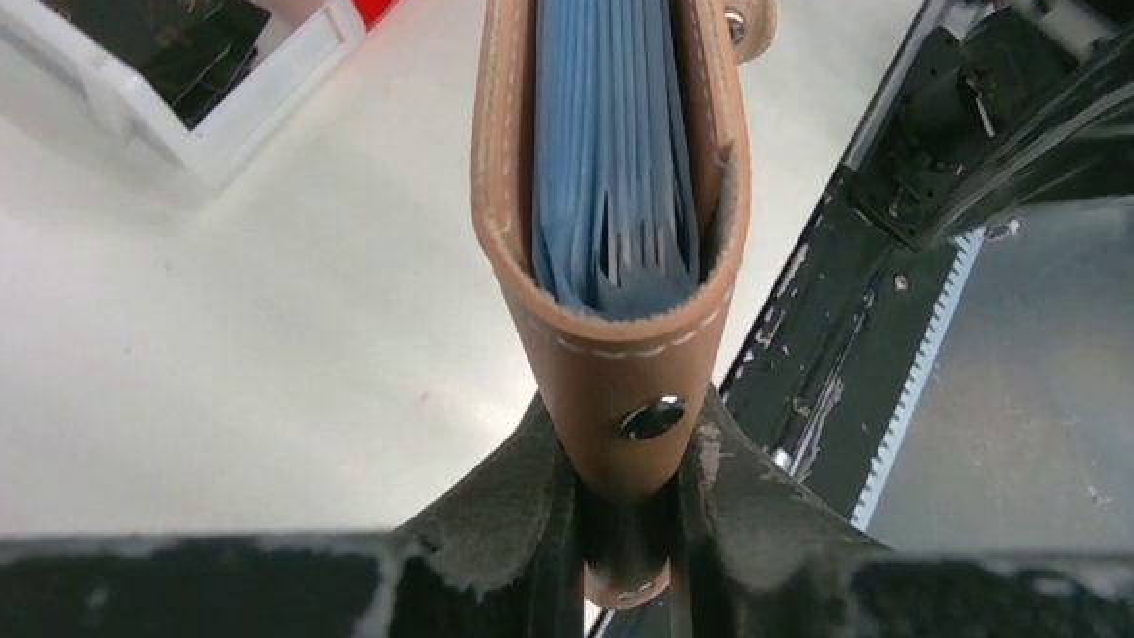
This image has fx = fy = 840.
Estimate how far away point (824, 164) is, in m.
0.59
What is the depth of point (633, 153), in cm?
8.2
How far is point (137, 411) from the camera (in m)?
0.38
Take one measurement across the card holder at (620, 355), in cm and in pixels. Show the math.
Physical size ~ 2.5 cm
Edge pixels: (474, 146), (749, 180)
Size in pixels = sqrt((749 - 474)**2 + (180 - 146)**2) = 277 px
